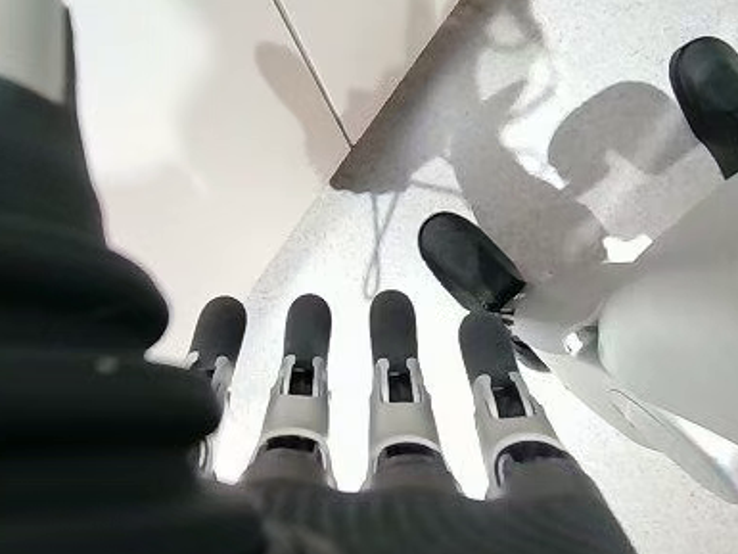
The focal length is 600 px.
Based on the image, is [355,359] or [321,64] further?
[355,359]

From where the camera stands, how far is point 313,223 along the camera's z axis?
0.59 meters

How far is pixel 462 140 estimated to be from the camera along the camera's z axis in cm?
59.2

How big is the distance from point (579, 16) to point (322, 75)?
34.8 cm

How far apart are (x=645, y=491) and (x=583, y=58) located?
0.43m

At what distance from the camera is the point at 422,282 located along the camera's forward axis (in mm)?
598

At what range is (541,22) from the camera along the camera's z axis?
587 mm

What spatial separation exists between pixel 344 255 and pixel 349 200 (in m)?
0.06

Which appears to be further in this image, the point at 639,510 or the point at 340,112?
the point at 639,510

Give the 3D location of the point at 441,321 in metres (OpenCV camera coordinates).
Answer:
(0.069, 0.041, 0.598)

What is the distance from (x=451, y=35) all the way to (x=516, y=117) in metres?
0.11

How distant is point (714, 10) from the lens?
59.1 cm

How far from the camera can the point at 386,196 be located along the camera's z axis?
59.3 cm

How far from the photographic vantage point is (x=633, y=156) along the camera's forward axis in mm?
596

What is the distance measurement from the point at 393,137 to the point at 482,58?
0.12 meters

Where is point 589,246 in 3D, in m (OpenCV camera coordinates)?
(0.213, -0.032, 0.599)

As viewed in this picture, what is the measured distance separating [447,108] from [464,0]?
11.2 centimetres

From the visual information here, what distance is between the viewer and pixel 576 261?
599mm

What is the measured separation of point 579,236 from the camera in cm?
59.9

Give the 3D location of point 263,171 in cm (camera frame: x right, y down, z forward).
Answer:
(-7.5, -7.4, 40.5)
